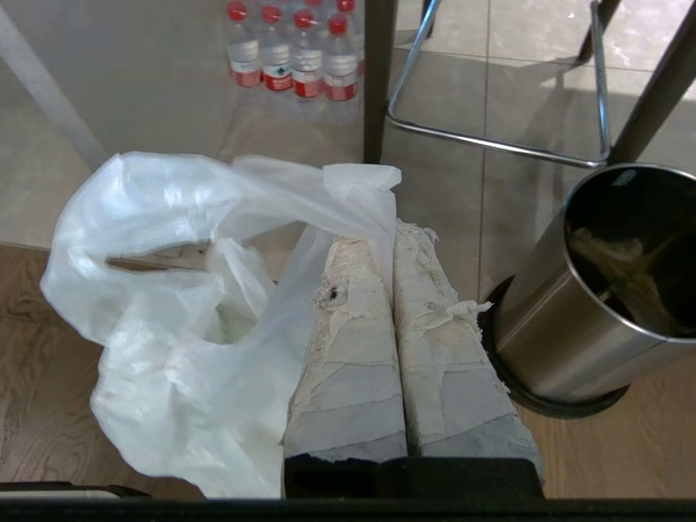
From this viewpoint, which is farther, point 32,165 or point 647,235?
point 32,165

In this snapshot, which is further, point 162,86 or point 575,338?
point 162,86

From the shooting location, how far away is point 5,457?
2.136ft

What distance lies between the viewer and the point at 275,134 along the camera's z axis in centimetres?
93.6

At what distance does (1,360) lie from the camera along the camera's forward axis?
0.719 meters

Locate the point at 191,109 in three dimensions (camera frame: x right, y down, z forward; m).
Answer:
(-0.261, -0.251, 0.773)

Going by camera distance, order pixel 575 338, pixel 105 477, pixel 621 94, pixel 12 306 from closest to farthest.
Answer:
pixel 575 338 < pixel 105 477 < pixel 12 306 < pixel 621 94

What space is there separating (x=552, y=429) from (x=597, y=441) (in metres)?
0.063

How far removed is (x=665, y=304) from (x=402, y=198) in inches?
17.25

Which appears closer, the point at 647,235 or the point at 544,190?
the point at 647,235

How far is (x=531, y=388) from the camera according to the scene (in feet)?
2.123

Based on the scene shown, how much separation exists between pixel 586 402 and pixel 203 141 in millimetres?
740

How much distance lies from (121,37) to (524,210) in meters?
0.675

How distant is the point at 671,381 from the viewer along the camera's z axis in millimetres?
687

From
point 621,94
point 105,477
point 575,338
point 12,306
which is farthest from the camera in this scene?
point 621,94

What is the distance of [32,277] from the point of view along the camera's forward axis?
790 mm

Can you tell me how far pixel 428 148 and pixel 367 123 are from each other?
7.07 inches

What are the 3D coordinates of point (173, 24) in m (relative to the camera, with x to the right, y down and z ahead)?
(-0.258, -0.350, 0.686)

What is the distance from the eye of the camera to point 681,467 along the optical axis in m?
0.632

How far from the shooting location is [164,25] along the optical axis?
26.02 inches

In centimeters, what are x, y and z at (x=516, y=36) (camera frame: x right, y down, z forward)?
(38.4, -51.2, 106.7)

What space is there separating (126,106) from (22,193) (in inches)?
17.11

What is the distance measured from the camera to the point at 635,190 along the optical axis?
1.736ft
